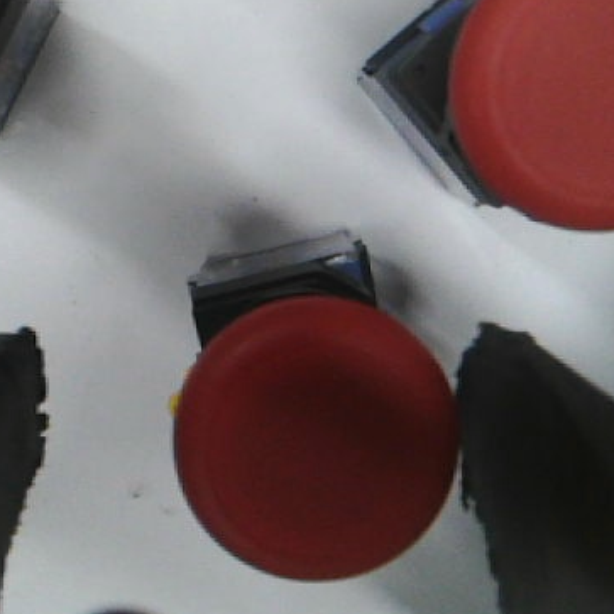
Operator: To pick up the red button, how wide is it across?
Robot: 3.7 centimeters
